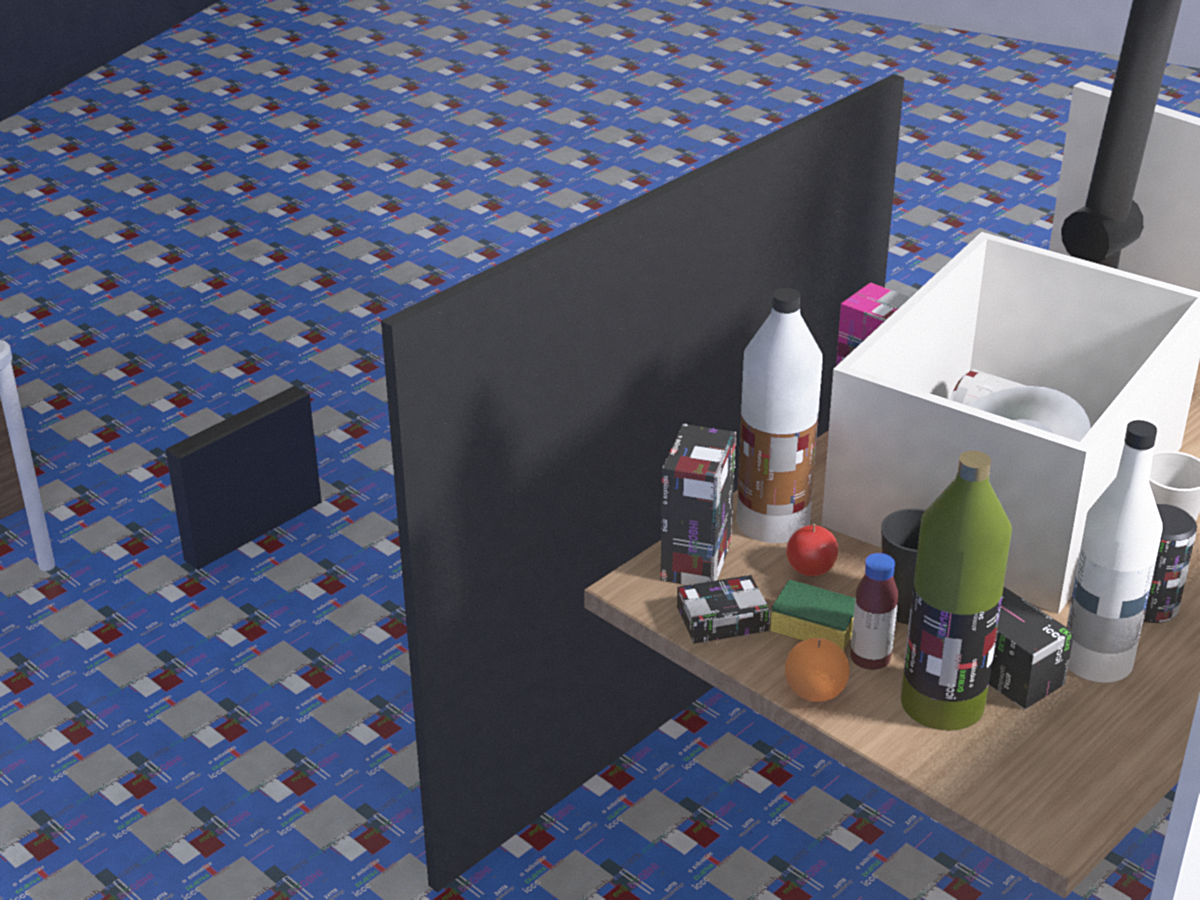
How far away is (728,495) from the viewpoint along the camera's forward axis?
2.087m

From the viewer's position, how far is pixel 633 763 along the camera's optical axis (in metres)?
2.880

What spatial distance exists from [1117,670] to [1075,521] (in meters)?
0.165

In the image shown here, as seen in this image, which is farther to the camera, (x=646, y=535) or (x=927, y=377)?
(x=646, y=535)

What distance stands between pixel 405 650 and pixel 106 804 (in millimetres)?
560

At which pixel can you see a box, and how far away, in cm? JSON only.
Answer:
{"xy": [723, 609], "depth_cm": 200.8}

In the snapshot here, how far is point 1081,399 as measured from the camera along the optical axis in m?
2.354

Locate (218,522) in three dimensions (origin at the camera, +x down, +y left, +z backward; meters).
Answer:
(0.130, 0.686, -3.280)

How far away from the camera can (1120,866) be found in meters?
2.696

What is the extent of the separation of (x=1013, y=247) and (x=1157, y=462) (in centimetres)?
34.6

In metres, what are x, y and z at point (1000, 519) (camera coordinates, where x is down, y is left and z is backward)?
(0.067, -0.388, -1.769)

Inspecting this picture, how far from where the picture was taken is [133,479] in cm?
353.2

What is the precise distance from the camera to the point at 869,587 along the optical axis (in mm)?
1918

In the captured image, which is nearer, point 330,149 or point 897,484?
point 897,484

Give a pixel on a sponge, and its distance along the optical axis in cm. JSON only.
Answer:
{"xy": [813, 614], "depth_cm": 199.2}

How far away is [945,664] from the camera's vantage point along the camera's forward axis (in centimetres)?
184.2

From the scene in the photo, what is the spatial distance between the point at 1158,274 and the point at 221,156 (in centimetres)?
286.6

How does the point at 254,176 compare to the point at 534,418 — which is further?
the point at 254,176

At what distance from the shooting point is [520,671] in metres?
2.594
